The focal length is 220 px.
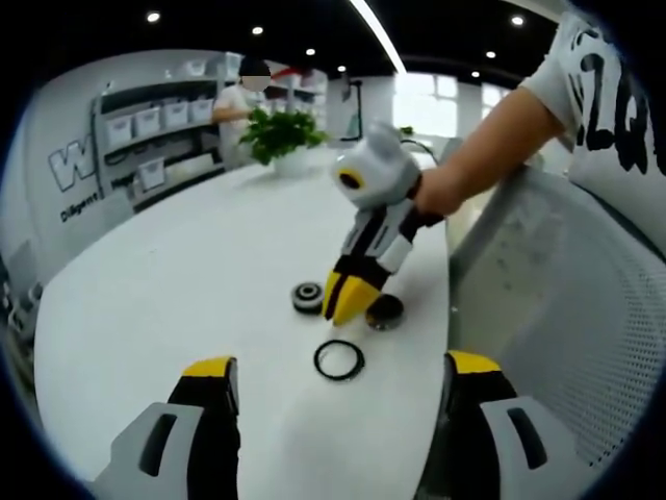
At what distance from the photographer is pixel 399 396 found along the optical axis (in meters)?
0.159

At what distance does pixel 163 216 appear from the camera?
23.95 inches

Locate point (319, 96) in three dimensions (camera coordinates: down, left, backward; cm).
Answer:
(-315.9, 37.3, -353.9)

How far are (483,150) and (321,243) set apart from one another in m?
0.292

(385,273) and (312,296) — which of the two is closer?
(385,273)

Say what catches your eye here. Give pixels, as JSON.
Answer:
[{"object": "ring", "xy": [340, 359]}]

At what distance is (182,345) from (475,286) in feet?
1.290

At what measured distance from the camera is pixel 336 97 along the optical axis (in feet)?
12.851

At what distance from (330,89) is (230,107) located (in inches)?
144.10

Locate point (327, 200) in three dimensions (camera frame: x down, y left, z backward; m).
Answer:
(-0.149, 0.031, -0.581)

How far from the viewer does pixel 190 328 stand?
21.8cm

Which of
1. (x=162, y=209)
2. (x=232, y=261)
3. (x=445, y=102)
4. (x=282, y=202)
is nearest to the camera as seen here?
(x=232, y=261)

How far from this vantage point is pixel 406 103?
3.644m

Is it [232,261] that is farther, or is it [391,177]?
[232,261]

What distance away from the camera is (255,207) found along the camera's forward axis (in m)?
0.562

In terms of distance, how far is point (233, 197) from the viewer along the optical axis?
2.227 feet

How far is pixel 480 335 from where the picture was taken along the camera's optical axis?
0.224 m

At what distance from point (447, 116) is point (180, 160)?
4.767 meters
